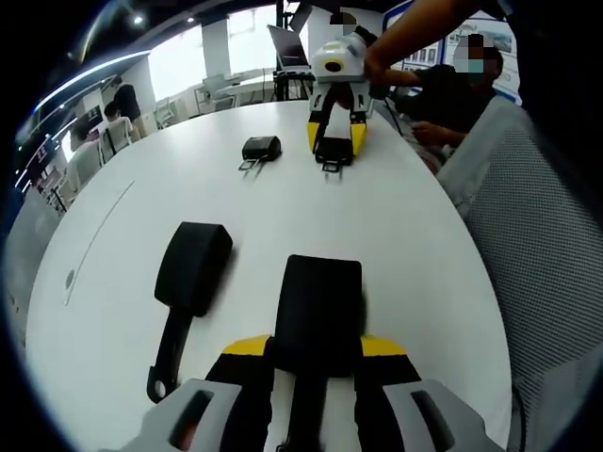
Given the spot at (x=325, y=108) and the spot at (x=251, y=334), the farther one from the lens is the spot at (x=325, y=108).
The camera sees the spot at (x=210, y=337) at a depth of 0.12 m.
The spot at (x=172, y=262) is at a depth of 0.12 m.
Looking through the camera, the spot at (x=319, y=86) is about 0.25 m away.
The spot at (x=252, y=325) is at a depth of 0.12 m.
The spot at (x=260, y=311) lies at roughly 0.13 m from the camera.
